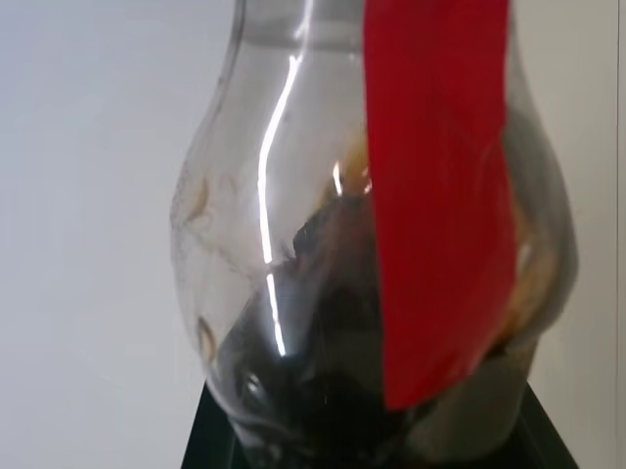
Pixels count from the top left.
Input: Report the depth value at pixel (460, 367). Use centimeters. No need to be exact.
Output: approx. 7 centimeters
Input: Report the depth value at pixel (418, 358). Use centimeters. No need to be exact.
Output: approx. 7 centimeters
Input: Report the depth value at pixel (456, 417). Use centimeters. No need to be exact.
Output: approx. 7 centimeters
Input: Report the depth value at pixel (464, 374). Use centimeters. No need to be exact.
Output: approx. 7 centimeters
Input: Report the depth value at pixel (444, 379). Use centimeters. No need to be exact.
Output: approx. 7 centimeters
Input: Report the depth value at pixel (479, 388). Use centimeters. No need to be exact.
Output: approx. 7 centimeters
